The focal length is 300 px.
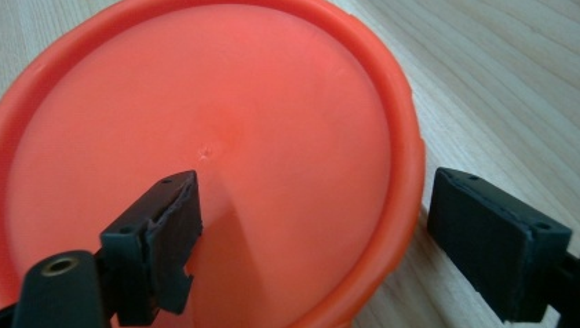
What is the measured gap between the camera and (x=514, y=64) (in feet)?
0.405

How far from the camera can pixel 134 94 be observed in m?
0.127

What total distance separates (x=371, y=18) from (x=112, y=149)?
0.127m

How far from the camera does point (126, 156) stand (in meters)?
0.116

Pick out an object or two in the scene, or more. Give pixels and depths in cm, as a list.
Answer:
- pale wood-grain tabletop (493, 82): 12.1 cm
- orange plastic plate (204, 137): 11.6 cm

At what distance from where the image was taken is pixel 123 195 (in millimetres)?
100

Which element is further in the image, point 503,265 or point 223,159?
point 223,159

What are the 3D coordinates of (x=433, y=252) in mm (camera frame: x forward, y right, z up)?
(98, 47, -29)

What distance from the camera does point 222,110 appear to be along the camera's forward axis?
0.120 m

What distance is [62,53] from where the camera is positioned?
0.400 ft

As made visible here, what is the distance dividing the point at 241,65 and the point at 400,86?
6.4cm

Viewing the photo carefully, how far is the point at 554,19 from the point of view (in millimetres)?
130

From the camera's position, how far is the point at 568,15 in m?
0.131

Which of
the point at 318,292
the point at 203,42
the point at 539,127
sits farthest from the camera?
the point at 203,42

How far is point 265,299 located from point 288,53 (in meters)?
0.094

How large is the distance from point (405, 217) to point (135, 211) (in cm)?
6.6

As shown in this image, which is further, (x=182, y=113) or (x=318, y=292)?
(x=182, y=113)

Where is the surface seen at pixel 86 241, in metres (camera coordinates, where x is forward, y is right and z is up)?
(0.092, -0.063, -0.024)
